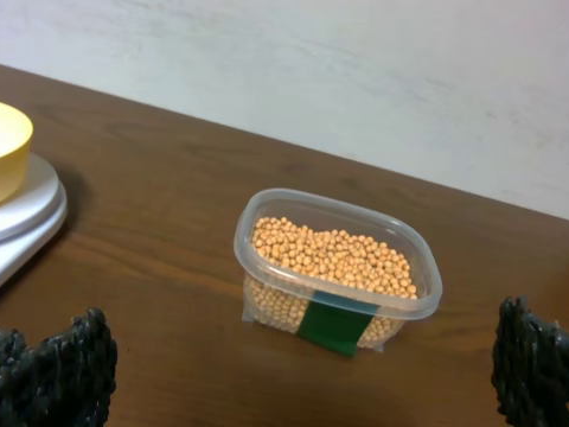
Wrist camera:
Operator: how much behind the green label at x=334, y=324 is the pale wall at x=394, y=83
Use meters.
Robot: 0.279 meters
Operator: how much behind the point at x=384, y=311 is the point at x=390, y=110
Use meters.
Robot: 0.325 meters
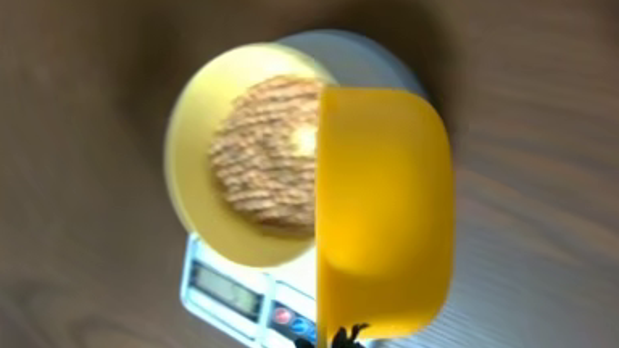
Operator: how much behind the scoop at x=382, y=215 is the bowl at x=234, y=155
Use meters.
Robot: 0.211 meters
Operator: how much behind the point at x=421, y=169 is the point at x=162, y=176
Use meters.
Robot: 0.307 meters
